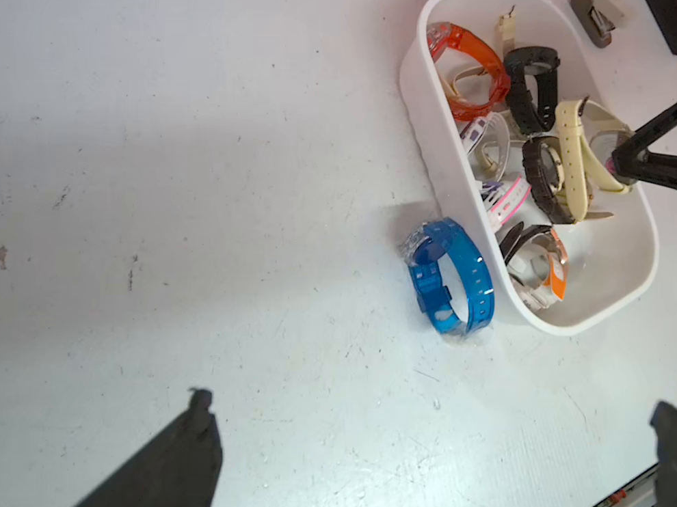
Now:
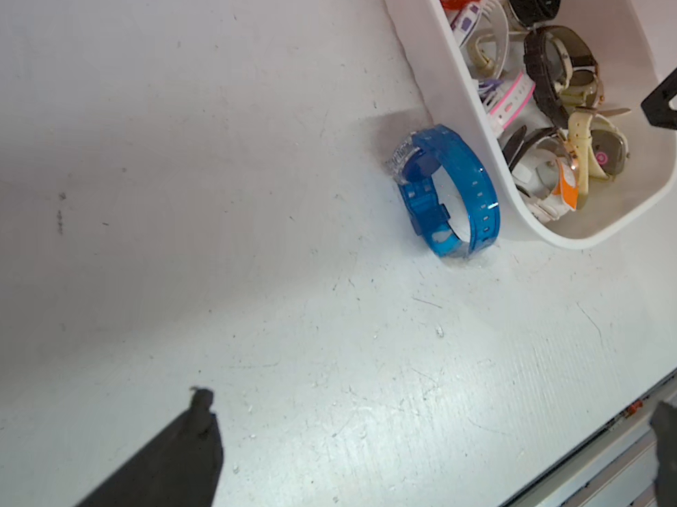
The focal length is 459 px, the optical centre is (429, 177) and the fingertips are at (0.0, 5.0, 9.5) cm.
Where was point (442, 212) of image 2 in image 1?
[445, 293]
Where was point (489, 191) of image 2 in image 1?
[487, 278]
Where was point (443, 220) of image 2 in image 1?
[445, 300]
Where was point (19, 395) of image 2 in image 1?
[79, 427]
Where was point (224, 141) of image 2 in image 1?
[267, 220]
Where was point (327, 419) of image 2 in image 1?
[331, 477]
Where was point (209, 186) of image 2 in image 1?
[251, 258]
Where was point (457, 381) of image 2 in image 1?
[450, 453]
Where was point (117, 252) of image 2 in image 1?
[172, 309]
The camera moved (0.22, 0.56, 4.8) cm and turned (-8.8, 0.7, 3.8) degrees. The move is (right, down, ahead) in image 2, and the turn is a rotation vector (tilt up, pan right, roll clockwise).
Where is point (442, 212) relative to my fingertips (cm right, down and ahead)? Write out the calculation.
Match in image 1: (445, 293)
Lens distortion: small
Without the rotation = (445, 293) rotated by (8.8, -0.7, -3.8) degrees = (444, 219)
Disparity in y = 219 - 212 = 7 px, too small to triangulate
Estimated depth ≈ 27.6 cm
Right of the camera ≈ 0.8 cm
Down from the camera ≈ 1.9 cm
From the fingertips = (right, down, depth) - fingertips = (0.8, 1.9, 27.6) - (0.0, 5.0, 9.5) = (0.8, -3.1, 18.1) cm
Is that point where the fingertips would close? no
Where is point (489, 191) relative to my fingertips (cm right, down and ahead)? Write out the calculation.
Match in image 1: (487, 278)
Lens distortion: small, but non-square pixels can throw off triangulation
Estimated depth ≈ 24.2 cm
Right of the camera = (x - centre x) * depth / focal length = (489 - 429) * 24.2 / 459 = 3.2 cm
Down from the camera = (y - centre y) * depth / focal length = (191 - 177) * 24.2 / 459 = 0.7 cm
From the fingertips = (right, down, depth) - fingertips = (3.2, 0.7, 24.2) - (0.0, 5.0, 9.5) = (3.2, -4.3, 14.7) cm
Is that point where the fingertips would close? no
